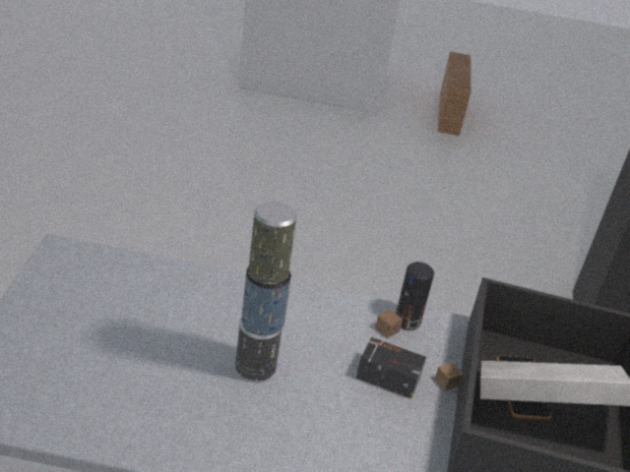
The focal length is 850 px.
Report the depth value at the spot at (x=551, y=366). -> 1.51m
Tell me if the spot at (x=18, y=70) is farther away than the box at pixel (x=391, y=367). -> yes
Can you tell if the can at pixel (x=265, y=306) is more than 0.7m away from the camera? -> yes
